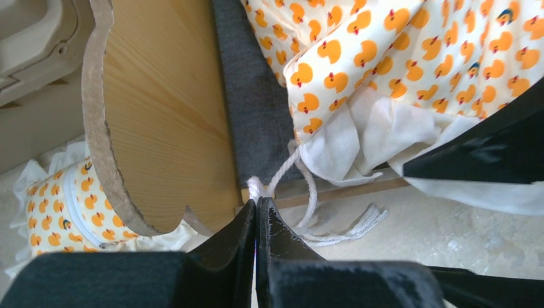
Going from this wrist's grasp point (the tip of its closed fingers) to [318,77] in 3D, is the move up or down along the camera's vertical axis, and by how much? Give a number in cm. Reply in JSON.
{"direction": "up", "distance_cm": 7.7}

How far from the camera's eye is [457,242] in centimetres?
31.9

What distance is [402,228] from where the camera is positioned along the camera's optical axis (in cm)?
32.9

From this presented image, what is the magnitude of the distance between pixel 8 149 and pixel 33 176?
5.7 cm

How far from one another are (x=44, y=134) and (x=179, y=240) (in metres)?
0.222

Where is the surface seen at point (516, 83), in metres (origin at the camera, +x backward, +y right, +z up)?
(-0.214, 0.188, 0.057)

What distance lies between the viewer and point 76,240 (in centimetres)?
32.2

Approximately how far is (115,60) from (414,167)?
182 mm

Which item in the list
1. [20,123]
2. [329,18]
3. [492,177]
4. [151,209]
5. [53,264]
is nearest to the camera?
[53,264]

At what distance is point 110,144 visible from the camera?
4.16 inches

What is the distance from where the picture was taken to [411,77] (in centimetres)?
20.7

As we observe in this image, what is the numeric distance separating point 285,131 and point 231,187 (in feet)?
0.263

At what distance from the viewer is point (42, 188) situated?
0.341 m

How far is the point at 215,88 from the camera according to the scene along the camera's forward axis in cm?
27.6

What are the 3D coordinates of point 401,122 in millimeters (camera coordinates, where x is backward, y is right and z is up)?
(-215, 98, 27)

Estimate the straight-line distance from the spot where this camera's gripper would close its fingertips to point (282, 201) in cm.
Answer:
14.0

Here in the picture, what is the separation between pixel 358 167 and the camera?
25.7 cm

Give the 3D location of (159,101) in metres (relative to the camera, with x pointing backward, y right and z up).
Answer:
(-0.152, -0.065, 0.030)

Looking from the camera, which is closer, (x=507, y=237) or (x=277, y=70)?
(x=277, y=70)

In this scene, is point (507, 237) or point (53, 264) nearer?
point (53, 264)

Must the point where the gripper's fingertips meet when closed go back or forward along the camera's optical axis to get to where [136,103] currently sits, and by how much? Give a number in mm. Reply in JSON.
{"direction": "back", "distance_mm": 19}

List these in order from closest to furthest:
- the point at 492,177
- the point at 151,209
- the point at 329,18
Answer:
the point at 151,209, the point at 492,177, the point at 329,18

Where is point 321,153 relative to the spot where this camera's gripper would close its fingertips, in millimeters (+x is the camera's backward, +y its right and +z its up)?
(-78, 45, 27)

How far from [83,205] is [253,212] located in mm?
289

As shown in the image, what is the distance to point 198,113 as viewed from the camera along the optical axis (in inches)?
8.31

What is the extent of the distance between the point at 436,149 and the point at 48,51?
285mm

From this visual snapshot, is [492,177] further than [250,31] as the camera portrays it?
No
